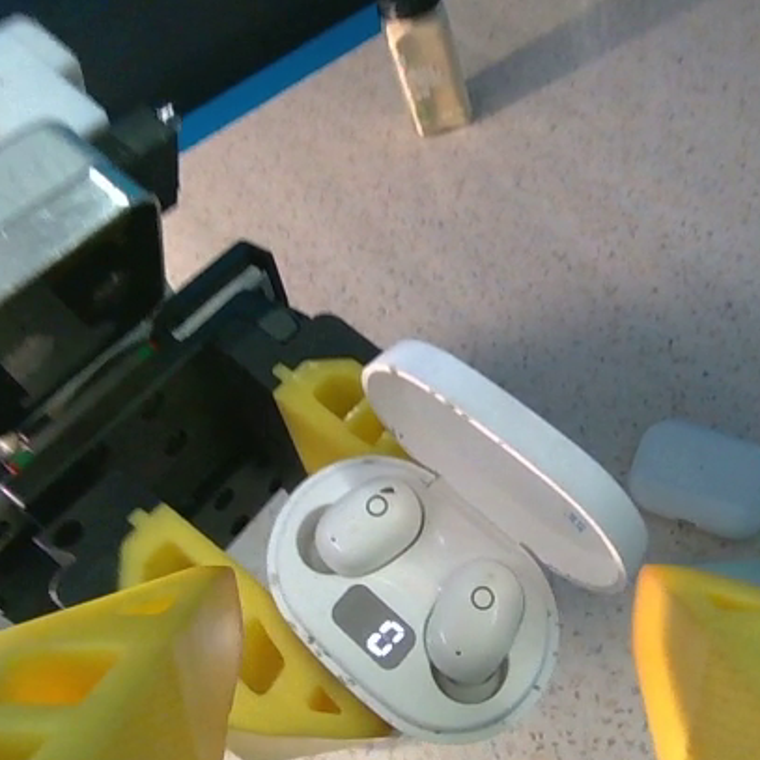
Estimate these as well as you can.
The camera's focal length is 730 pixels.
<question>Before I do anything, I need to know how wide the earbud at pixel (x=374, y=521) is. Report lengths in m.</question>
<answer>0.015 m.</answer>
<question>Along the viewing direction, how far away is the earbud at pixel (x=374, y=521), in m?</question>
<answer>0.135 m.</answer>
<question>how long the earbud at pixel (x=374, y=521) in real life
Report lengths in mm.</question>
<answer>21 mm.</answer>
